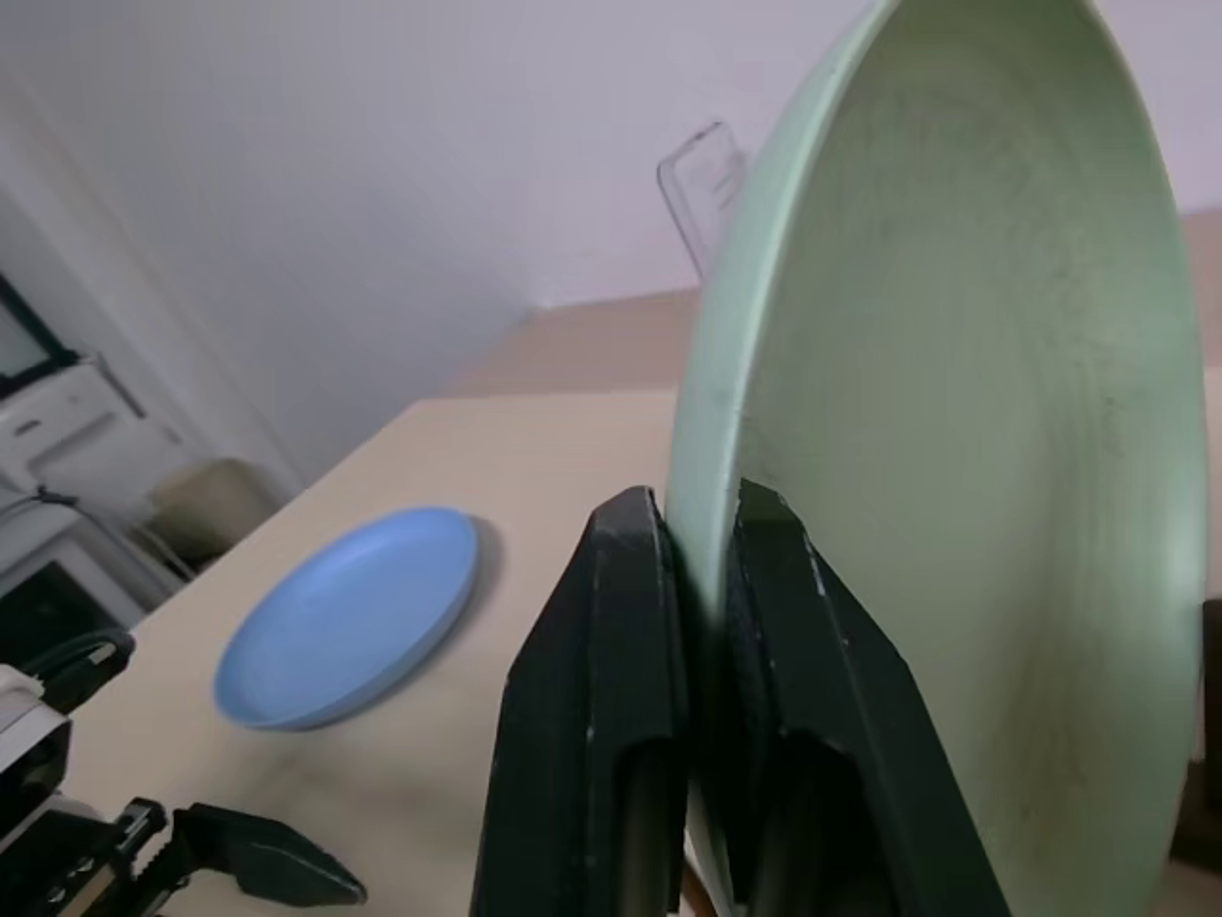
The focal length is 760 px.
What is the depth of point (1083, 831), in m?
0.163
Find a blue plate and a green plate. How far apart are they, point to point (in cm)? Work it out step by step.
Blue plate: pixel (413, 564), depth ≈ 52.5 cm
Green plate: pixel (944, 352), depth ≈ 14.8 cm
Offset in the image plane ≈ 22.0 cm
Depth offset = 52.5 - 14.8 = 37.7 cm
Total distance = √(offset in the image plane² + depth offset²) = √(22.0² + 37.7²) = 43.6 cm
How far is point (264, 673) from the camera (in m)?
0.497
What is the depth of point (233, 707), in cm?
46.0
